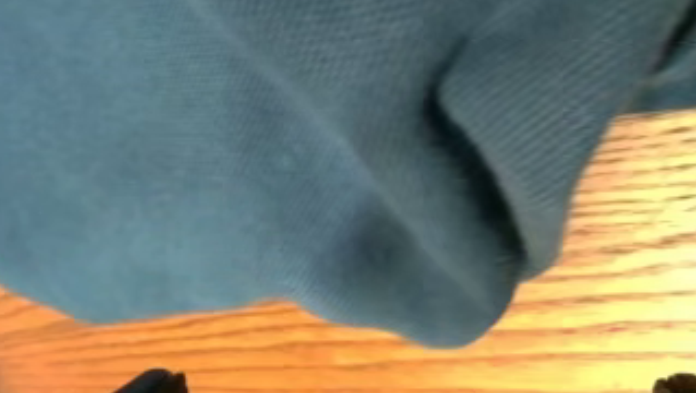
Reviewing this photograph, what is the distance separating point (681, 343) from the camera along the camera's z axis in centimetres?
15.4

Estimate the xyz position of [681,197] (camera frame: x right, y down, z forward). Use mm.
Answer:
(66, 0, 134)

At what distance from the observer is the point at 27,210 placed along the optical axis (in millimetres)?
163

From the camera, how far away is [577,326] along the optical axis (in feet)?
0.55

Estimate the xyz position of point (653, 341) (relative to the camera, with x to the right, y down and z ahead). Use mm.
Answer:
(70, 33, 157)

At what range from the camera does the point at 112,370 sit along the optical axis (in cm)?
33.0

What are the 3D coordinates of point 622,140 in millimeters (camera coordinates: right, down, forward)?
(54, -11, 134)

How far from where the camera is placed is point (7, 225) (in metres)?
0.17

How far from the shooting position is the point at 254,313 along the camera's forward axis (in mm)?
240

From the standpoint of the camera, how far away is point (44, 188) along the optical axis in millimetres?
157

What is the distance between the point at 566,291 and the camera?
16.3cm

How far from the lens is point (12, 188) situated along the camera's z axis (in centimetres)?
16.2
